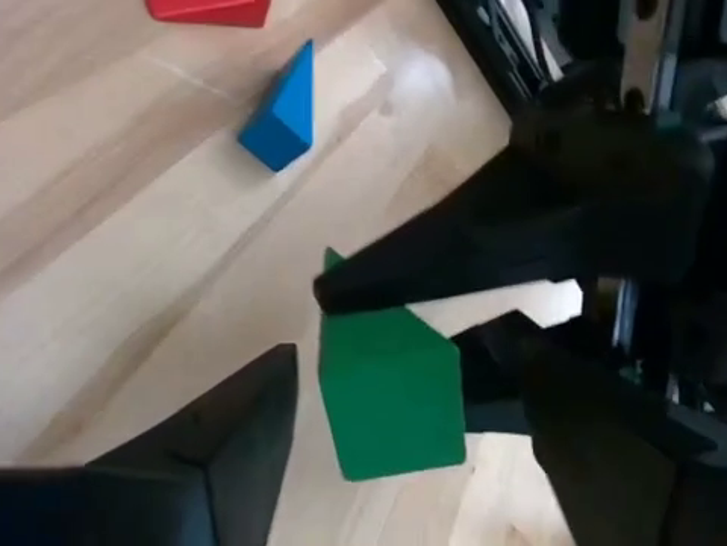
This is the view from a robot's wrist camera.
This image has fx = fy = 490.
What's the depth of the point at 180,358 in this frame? About 19.3 cm.
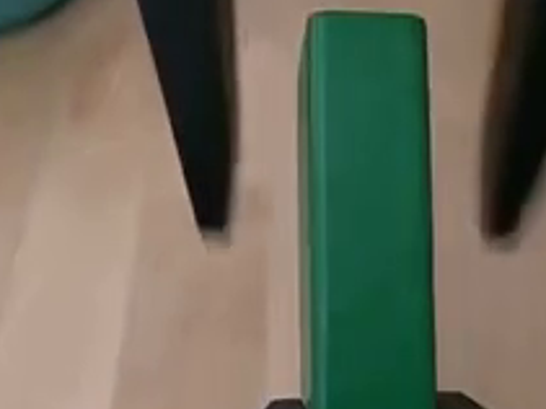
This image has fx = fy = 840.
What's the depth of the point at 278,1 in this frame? About 38.7 cm.
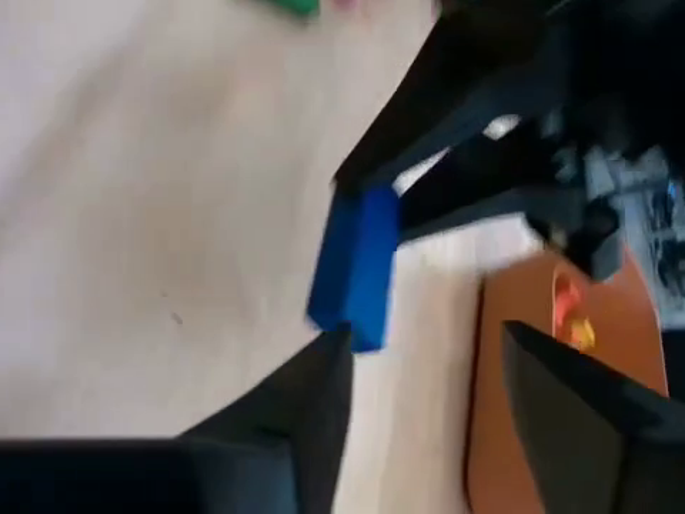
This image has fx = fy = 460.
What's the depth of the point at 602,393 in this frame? About 6.6 cm.
